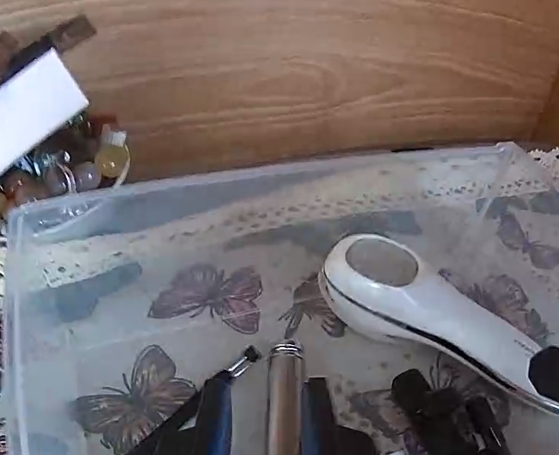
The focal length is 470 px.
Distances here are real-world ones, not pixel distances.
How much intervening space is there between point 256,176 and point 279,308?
2.82 inches

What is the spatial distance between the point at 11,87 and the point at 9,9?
7.6 centimetres

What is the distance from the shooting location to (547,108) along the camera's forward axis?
417 mm

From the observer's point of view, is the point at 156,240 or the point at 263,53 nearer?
the point at 156,240

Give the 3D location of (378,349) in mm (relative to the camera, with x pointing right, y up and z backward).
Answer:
(47, -57, -213)

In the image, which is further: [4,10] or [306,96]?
[306,96]

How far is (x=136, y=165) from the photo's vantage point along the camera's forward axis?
1.014ft

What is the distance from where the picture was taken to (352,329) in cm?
22.1

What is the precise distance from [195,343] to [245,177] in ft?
0.258

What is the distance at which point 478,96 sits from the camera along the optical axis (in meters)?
0.390

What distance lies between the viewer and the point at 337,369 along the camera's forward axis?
203mm

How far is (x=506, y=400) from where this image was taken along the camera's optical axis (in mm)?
196

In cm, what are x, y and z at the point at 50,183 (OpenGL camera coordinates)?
(-11.2, 2.4, -21.1)

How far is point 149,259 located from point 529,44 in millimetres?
374

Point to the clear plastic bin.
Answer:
(25, 333)

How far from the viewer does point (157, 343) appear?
0.666 feet

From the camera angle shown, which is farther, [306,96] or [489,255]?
[306,96]

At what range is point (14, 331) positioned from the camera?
0.384 ft
